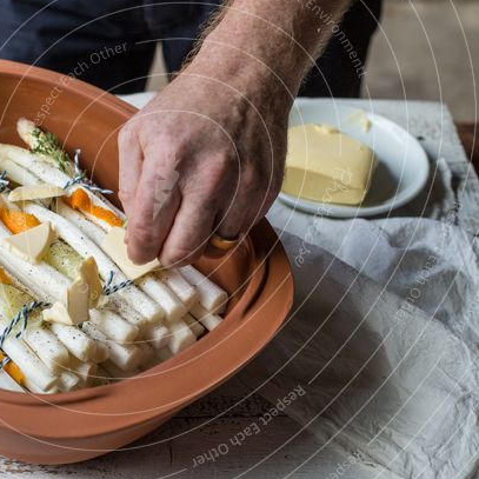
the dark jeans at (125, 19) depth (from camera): 130.9 centimetres.
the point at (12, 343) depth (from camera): 93.7 centimetres.
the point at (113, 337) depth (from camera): 94.3 centimetres.
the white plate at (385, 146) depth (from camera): 120.7 centimetres.
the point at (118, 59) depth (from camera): 135.1 centimetres.
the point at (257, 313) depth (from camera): 92.0 centimetres.
